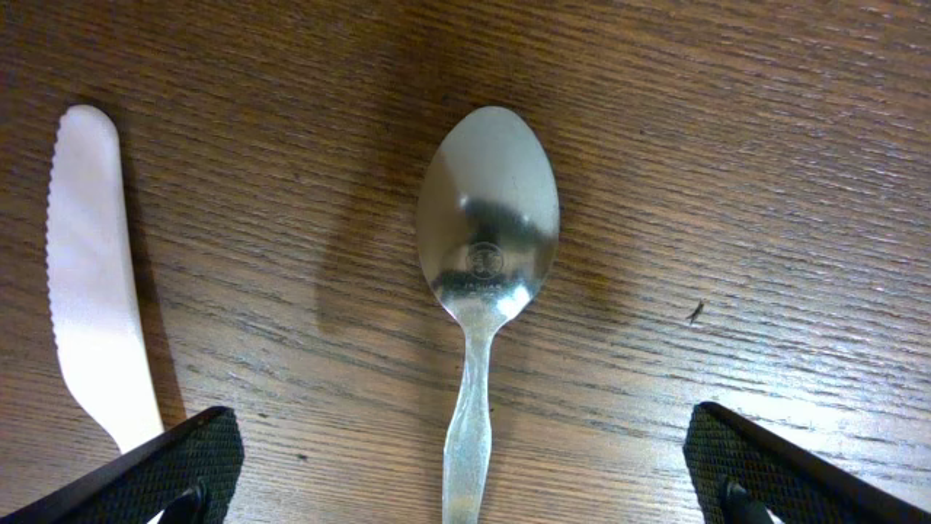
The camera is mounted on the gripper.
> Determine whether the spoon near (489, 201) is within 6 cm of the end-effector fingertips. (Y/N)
Y
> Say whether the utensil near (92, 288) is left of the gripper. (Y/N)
Y
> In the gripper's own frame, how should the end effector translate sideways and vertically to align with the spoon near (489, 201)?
Right by 0.005 m and up by 0.042 m
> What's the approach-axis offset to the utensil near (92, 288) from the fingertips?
About 0.023 m
